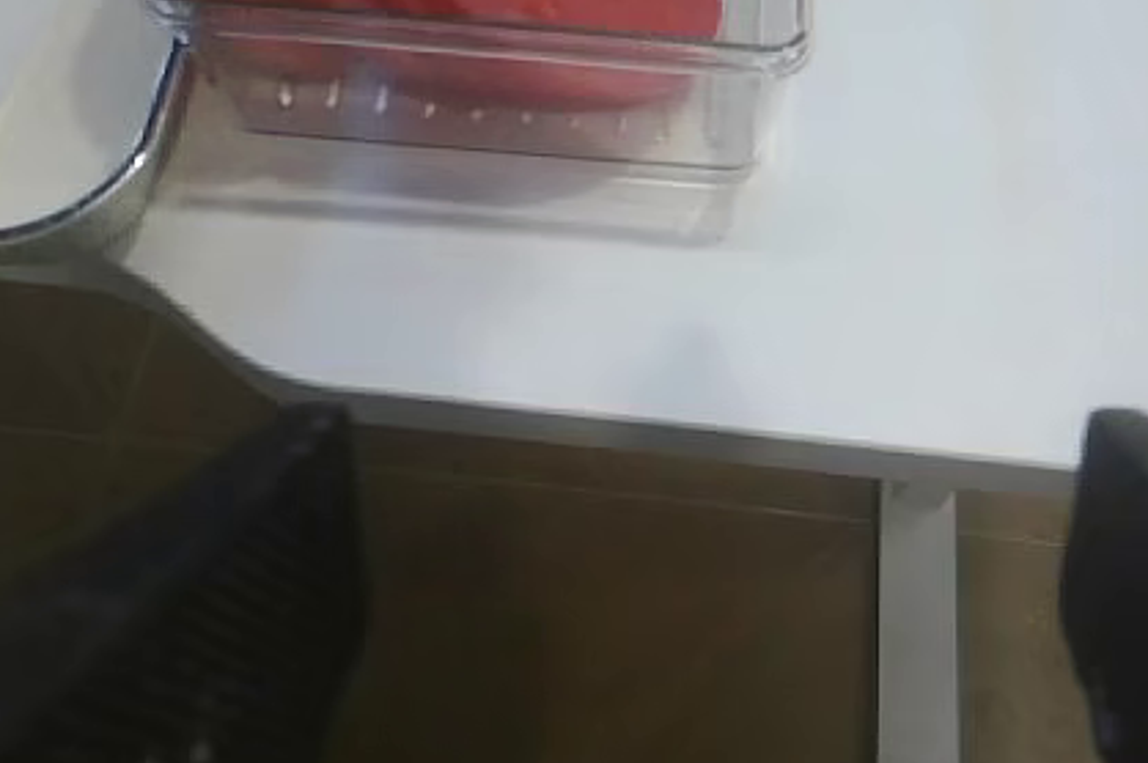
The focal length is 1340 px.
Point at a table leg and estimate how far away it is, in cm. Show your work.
Pixel: (915, 531)
Edges: (877, 686), (957, 686)
Size in pixels = 957 − 877 = 80 px
Real size ≈ 6.5 cm
Distance from the camera = focal length × real size / size in pixels = 1340 × 6.5 / 80 = 108.9 cm
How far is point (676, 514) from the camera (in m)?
1.166
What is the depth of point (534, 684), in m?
1.085
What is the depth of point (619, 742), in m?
1.068
